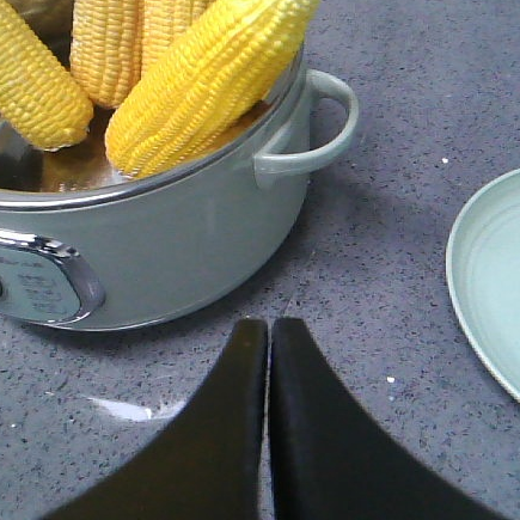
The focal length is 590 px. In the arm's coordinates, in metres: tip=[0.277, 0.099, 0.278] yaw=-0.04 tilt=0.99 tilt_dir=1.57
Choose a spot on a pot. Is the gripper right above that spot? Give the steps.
Pot: at (108, 256)
Where the gripper would land: below the image
Gap right in the image ~ -0.079 m
Gap up in the image ~ 0.099 m
Image right, in the arm's axes = (cos(yaw), sin(yaw)) = (cos(-0.04), sin(-0.04)) = (0.999, -0.040)
Image up, in the arm's axes = (-sin(yaw), cos(yaw)) = (0.040, 0.999)
Move = gap right * image right + gap up * image up = -0.079 * (0.999, -0.040) + 0.099 * (0.040, 0.999) = (-0.075, 0.102) m
Target = tip + move = (0.277, 0.099) + (-0.075, 0.102) = (0.202, 0.201) m
Length of the move = sqrt((-0.075)**2 + 0.102**2) = 0.127 m
Lined up (within 0.02 m)? 0.127 >= 0.02, so no
